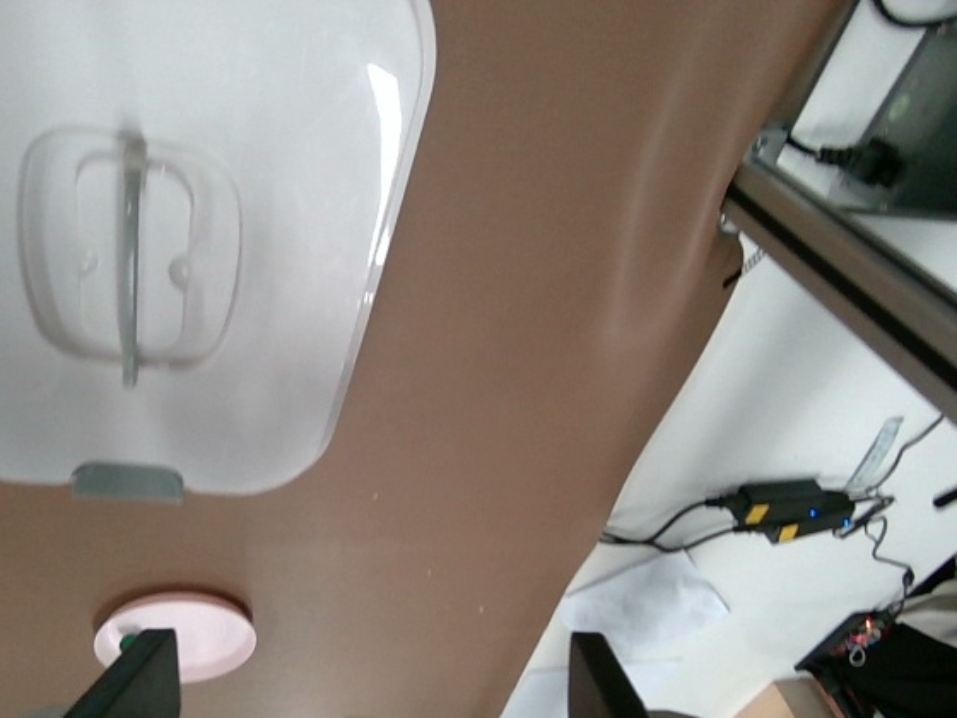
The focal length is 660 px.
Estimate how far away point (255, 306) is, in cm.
34.4
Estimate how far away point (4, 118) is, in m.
0.26
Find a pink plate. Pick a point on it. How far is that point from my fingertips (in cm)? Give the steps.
Where the fingertips would meet: pixel (374, 668), depth ~ 16.4 cm
Pink plate: pixel (199, 628), depth ~ 78.4 cm
Forward = object depth - fingertip depth = 78.4 - 16.4 = 62.0 cm
Right of the fingertips ~ -24.7 cm
Down from the fingertips ~ 18.8 cm
Straight-line distance = sqrt(forward**2 + right**2 + down**2) = sqrt(62.0**2 + (-24.7)**2 + 18.8**2) = 69.3 cm
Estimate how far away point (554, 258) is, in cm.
53.4
